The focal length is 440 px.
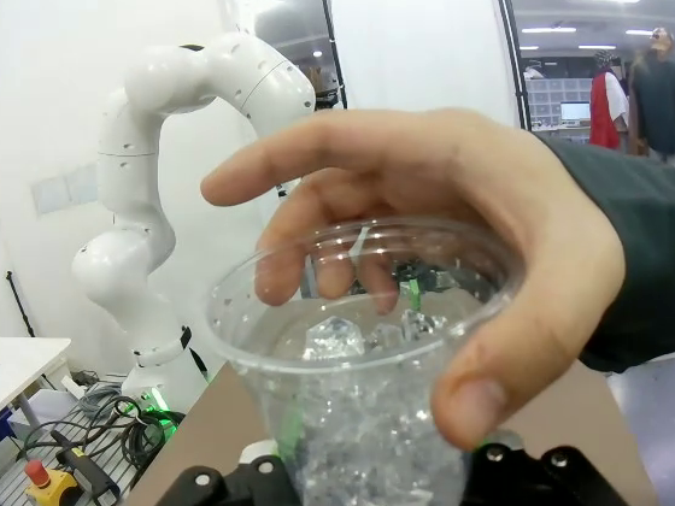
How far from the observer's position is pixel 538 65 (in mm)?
5401

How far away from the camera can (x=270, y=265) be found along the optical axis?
0.137 metres

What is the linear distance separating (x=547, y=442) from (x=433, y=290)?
38.7 cm

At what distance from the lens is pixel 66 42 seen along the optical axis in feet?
5.598

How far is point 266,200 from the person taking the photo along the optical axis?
5.947ft

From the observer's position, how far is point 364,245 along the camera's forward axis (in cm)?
14.2

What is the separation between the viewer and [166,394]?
75.5 centimetres

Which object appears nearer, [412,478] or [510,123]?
[412,478]

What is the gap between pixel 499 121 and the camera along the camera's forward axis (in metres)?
1.957

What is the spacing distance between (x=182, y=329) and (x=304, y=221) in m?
0.720

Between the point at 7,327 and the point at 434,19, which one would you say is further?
the point at 7,327

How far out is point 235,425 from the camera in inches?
21.36

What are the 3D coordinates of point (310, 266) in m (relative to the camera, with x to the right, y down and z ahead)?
(-0.009, 0.005, 0.143)

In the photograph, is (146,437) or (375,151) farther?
(146,437)

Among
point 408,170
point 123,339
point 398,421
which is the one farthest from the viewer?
point 123,339

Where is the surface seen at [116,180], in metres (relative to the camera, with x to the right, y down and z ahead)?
(-0.364, -0.123, 0.641)

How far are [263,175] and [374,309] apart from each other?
6.4 cm

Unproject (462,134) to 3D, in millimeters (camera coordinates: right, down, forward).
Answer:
(41, -40, 136)

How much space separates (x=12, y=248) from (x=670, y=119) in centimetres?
479.2

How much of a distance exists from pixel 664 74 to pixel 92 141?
3856 mm

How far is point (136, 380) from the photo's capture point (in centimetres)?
75.4

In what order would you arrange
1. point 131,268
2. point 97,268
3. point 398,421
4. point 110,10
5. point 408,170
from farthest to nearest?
point 110,10, point 131,268, point 97,268, point 408,170, point 398,421

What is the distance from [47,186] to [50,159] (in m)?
0.152
